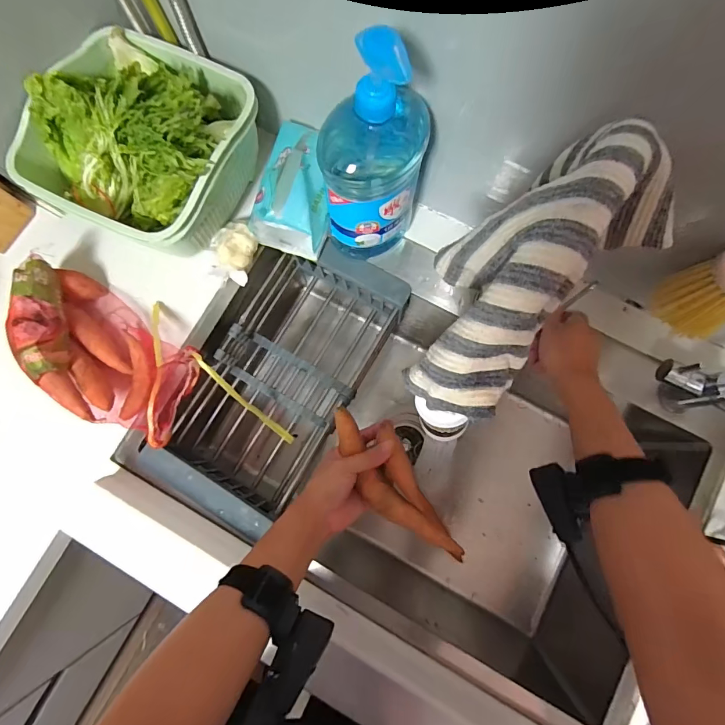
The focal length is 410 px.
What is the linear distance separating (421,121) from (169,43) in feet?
1.16

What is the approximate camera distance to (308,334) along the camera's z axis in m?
0.63

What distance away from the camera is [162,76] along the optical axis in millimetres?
461

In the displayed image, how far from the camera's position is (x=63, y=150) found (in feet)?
1.60

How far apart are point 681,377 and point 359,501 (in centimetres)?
37.7

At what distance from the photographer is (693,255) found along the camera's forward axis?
45.5 centimetres

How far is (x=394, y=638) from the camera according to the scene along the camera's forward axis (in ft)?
1.57

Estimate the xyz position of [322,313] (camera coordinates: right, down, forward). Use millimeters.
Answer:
(-61, -74, 635)

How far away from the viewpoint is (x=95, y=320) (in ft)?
1.82

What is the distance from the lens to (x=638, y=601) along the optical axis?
0.941 ft

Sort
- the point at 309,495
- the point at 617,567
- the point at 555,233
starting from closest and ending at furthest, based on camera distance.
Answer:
the point at 555,233, the point at 617,567, the point at 309,495

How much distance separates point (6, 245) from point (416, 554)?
0.84 meters

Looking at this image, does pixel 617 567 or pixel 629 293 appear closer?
pixel 617 567

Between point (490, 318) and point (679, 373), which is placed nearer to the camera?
point (490, 318)

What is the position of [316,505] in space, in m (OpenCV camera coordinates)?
(-0.045, 0.140, 0.406)

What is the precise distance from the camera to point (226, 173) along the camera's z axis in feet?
1.62

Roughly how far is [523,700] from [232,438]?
0.48m

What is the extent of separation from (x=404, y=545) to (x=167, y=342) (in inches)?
22.89

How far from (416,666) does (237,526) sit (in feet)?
0.85

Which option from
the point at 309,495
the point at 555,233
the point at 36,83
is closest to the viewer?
the point at 555,233

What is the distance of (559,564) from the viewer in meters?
0.64

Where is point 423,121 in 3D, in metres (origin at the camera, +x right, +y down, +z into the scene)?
(0.060, -0.238, 0.409)

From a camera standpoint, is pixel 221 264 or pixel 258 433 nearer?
pixel 221 264
